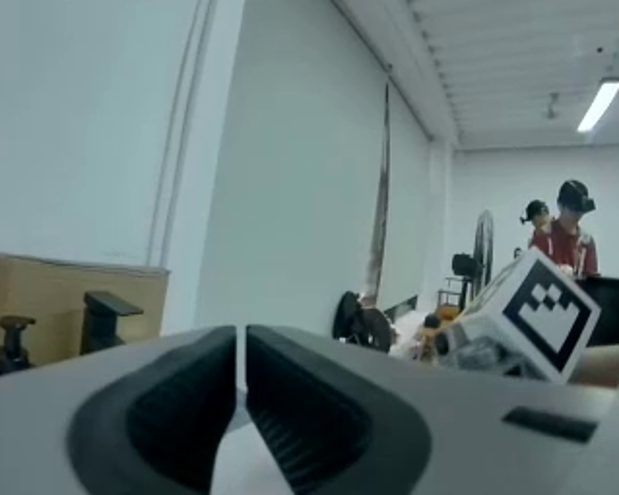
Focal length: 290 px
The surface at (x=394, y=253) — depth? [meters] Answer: The estimated depth of the surface at (x=394, y=253) from the camera is 2.581 meters.
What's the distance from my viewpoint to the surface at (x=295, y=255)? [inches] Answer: The distance from the camera to the surface at (x=295, y=255) is 52.6 inches.
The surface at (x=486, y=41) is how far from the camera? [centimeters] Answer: The camera sees the surface at (x=486, y=41) at a depth of 199.2 centimeters.
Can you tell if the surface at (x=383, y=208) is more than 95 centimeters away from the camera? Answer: Yes
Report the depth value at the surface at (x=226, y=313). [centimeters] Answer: Seen from the camera, the surface at (x=226, y=313) lies at a depth of 102.3 centimeters.
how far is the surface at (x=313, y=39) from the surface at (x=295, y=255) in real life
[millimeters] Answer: As the crow flies, the surface at (x=295, y=255) to the surface at (x=313, y=39) is 1081 millimeters.
